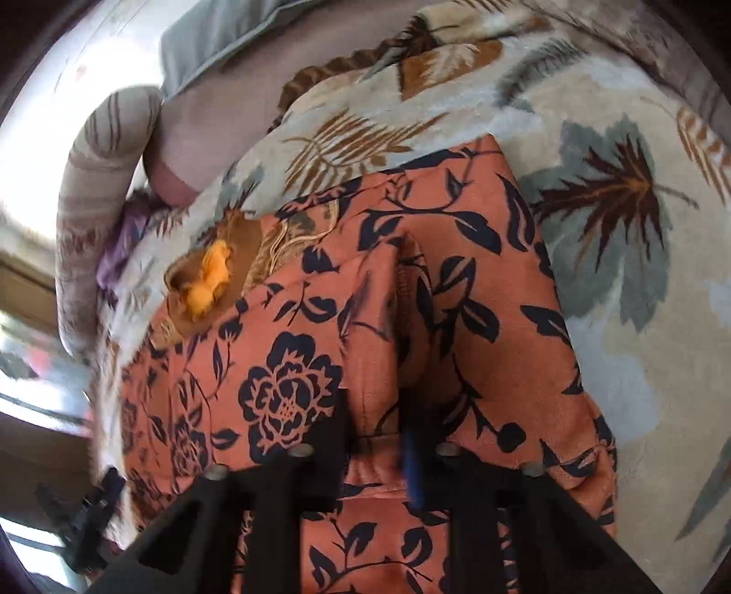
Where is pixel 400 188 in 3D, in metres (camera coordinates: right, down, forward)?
(0.018, -0.078, 0.150)

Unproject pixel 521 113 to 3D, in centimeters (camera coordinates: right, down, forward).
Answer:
(10.9, -14.9, 13.8)

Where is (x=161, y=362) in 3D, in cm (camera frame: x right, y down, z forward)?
(-20.8, 4.1, 22.1)

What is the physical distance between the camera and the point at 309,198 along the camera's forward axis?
186 millimetres

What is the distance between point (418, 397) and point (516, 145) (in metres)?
0.165

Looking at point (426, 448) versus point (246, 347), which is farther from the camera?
point (246, 347)

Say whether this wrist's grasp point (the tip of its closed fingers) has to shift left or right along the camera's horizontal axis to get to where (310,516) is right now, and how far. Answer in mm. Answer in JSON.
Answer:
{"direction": "left", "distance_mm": 33}

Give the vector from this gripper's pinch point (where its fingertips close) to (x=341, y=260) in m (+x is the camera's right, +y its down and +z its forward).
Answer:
(-0.018, -0.071, 0.027)

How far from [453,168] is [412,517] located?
0.577ft

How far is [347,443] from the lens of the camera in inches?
3.46

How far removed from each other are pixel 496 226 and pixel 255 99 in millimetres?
393

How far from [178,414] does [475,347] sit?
23.3 centimetres

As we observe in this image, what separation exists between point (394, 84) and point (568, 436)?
0.335m

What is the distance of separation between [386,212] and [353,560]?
19.0 cm

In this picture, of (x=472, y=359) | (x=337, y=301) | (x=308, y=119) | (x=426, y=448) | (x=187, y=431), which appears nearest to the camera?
(x=426, y=448)

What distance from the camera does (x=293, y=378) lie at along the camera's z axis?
145 mm

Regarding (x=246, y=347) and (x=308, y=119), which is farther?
(x=308, y=119)

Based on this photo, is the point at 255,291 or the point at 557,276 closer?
the point at 557,276

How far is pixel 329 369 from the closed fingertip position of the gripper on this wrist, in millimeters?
26

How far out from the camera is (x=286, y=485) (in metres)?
0.062

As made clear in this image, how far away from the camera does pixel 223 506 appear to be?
0.174ft

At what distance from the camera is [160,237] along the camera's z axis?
0.392m

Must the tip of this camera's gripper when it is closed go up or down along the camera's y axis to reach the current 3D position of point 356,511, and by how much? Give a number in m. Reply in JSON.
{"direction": "down", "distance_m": 0.057}

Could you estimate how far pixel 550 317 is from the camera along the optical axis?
9.6 cm

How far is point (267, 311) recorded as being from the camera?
6.69 inches

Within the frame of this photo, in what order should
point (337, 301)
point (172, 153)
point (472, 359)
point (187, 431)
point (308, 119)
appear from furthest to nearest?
point (172, 153) > point (308, 119) > point (187, 431) > point (337, 301) > point (472, 359)

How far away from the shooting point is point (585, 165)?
112 mm
